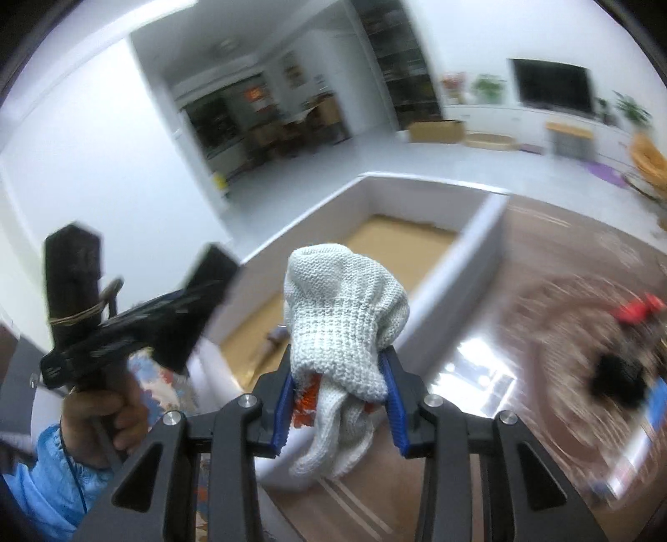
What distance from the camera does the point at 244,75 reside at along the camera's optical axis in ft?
11.154

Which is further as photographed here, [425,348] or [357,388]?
[425,348]

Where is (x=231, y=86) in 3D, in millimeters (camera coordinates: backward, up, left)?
(-3399, 3749, 1994)

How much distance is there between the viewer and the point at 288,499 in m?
0.202

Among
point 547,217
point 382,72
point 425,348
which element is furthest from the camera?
point 382,72

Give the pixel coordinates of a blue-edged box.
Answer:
[657, 396]

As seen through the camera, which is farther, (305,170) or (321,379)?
(305,170)

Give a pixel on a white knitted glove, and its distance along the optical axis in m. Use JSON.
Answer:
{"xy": [342, 317], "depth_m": 0.096}

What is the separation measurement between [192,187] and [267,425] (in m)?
2.450

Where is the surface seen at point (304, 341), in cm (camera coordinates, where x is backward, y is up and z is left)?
(-9.2, -2.0, 1.2)

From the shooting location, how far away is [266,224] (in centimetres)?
223.8

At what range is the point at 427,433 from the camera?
6.3 centimetres

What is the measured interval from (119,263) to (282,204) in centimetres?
173.5

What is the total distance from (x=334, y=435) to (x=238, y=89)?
543.8cm

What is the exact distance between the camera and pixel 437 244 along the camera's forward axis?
1.399 feet

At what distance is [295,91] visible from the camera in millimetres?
3688

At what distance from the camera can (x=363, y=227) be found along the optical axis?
1.813ft

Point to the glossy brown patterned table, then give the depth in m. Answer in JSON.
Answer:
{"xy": [542, 317], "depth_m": 0.249}

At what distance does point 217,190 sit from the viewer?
3.104 meters

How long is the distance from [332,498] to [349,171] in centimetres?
282.8
